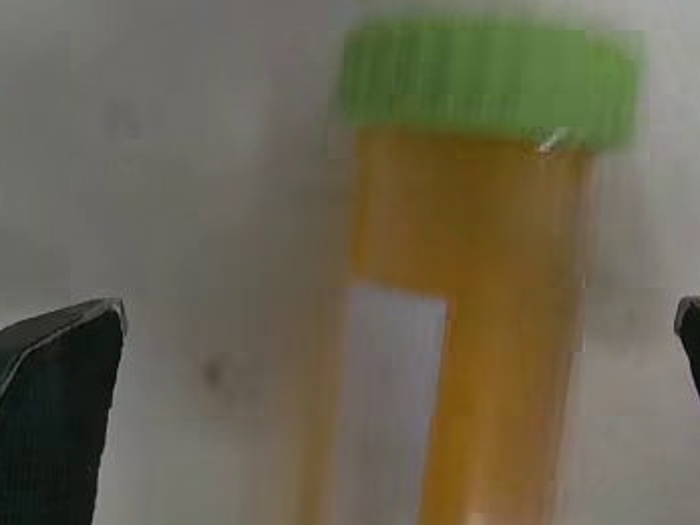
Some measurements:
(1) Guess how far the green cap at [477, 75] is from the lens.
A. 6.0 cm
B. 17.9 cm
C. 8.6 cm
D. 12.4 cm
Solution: C.
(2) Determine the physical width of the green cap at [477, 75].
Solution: 1.3 cm.
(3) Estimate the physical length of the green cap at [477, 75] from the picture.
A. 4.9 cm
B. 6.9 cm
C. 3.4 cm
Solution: C.
